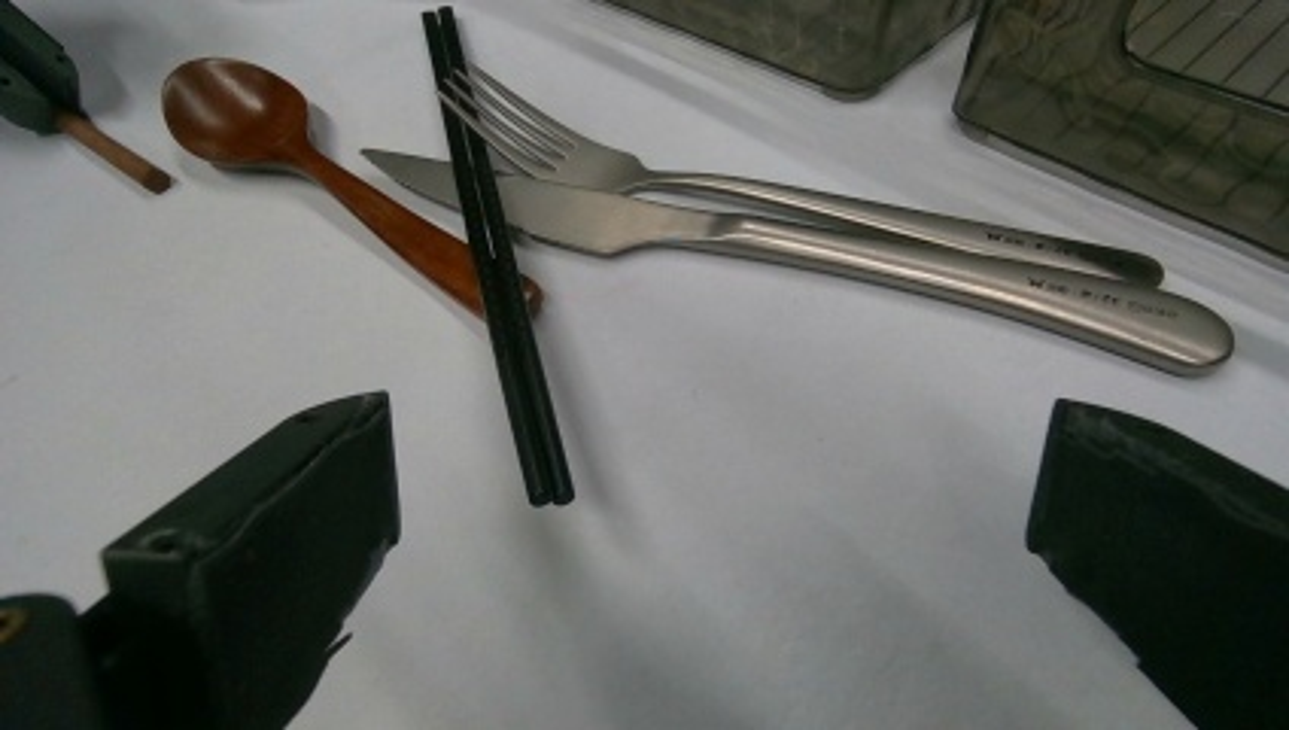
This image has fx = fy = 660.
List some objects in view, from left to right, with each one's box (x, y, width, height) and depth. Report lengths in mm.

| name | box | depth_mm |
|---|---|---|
| brown wooden spoon | [161, 58, 322, 258] | 219 |
| metal knife | [362, 149, 872, 228] | 136 |
| black chopstick | [423, 6, 152, 499] | 132 |
| metal fork | [441, 67, 723, 219] | 212 |
| transparent gray plastic container | [955, 0, 334, 265] | 145 |

